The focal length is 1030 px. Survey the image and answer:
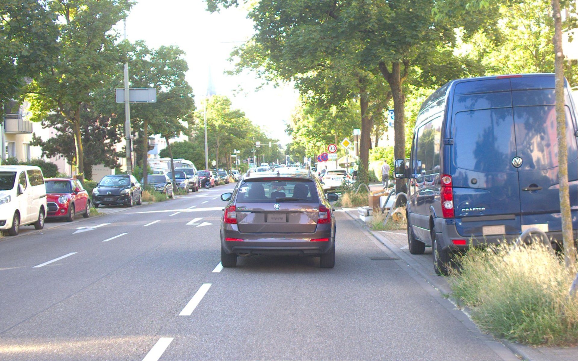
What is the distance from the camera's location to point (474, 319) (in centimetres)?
1066

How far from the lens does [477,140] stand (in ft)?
43.2

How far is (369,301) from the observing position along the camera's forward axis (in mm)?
11941

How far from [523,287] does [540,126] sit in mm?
4363

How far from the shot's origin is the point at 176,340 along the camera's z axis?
930 centimetres

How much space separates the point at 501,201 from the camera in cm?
1308

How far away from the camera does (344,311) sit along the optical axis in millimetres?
11145

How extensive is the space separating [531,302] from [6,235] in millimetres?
19080

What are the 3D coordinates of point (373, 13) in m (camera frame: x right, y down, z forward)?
(1.99, -3.77, 23.89)

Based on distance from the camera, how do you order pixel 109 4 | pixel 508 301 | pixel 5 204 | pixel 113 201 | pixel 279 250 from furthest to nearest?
pixel 113 201
pixel 109 4
pixel 5 204
pixel 279 250
pixel 508 301

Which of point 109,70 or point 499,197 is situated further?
point 109,70

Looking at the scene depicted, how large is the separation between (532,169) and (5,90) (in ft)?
57.7

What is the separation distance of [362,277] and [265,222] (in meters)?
1.62

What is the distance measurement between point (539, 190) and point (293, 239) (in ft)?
11.3

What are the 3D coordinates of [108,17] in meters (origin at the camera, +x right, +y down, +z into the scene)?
(-6.29, -5.57, 36.37)

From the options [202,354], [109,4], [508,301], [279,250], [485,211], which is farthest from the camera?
[109,4]

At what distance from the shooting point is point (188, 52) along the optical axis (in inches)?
2189

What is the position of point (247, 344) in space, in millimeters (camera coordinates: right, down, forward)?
(-342, 1441, 8937)

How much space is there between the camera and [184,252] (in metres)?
18.7

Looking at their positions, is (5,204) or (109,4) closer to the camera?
(5,204)

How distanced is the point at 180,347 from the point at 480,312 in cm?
291

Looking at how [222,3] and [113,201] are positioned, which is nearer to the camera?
[222,3]

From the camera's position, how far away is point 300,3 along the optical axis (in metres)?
25.1
